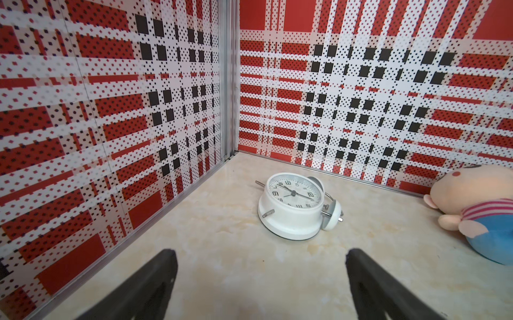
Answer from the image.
**In which direction and by how much should the end effector translate sideways to align with the white alarm clock near x=294, y=214? Reply in plain English.**
Something like 53 millimeters right.

**how much further does the gripper need to advance to be level with the white alarm clock near x=294, y=214
Reply in plain English.**
The white alarm clock near x=294, y=214 is 141 millimeters ahead.

